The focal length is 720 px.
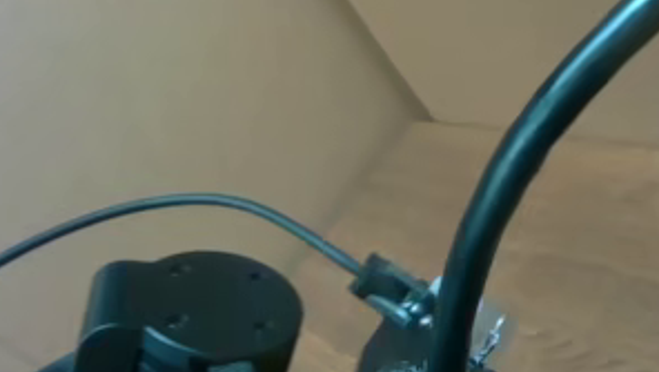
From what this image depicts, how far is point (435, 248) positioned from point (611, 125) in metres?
0.274

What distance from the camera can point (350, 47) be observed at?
1.128 m

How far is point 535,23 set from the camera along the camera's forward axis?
0.777 metres

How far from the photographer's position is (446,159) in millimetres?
1064

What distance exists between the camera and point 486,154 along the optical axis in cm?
100.0

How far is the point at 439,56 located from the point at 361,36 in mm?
188

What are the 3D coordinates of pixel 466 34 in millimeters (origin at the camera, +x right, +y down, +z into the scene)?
(174, -192, 895)

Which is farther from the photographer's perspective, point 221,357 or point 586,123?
point 586,123

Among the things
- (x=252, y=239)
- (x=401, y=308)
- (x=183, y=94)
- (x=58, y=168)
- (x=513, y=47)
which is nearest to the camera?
(x=401, y=308)

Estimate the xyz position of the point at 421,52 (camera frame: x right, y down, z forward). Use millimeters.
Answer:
(132, -190, 1014)

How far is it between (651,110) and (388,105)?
0.507m

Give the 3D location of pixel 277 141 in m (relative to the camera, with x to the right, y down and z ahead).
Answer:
(-0.072, -0.067, 1.094)

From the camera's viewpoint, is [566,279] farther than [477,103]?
No

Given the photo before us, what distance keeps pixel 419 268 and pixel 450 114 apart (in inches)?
11.11

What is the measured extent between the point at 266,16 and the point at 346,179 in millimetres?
283

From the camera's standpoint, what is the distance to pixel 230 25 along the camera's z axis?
3.391ft

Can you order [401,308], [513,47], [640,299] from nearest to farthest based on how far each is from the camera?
1. [401,308]
2. [640,299]
3. [513,47]

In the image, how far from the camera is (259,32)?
1.054m

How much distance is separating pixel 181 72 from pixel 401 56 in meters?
0.312

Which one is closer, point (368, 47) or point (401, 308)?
point (401, 308)

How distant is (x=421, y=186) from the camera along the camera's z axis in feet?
3.456

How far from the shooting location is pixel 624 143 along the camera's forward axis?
2.733 feet

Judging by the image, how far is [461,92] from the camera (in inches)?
40.40
